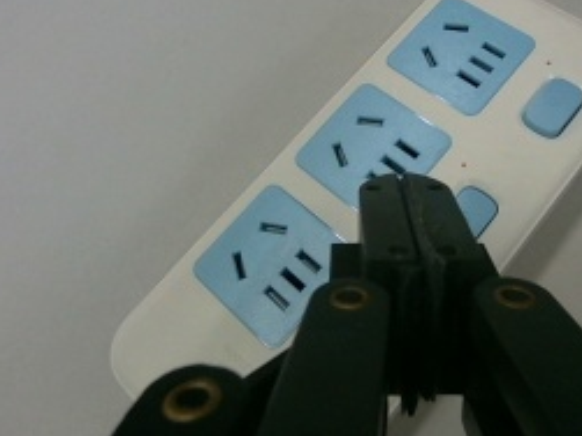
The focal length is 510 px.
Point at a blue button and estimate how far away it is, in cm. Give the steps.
Position in the image: (553, 107)
Endpoints: (537, 94), (570, 119)
Size in pixels = sqrt((570 - 537)^2 + (119 - 94)^2) = 41 px
Physical size ≈ 1.2 cm
Distance from the camera = focal length * physical size / size in pixels = 510 * 1.2 / 41 = 14.9 cm
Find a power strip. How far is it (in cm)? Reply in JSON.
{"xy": [483, 103], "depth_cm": 14.8}
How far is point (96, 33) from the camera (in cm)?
21.9
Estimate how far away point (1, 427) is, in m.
0.159
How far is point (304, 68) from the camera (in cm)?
19.7
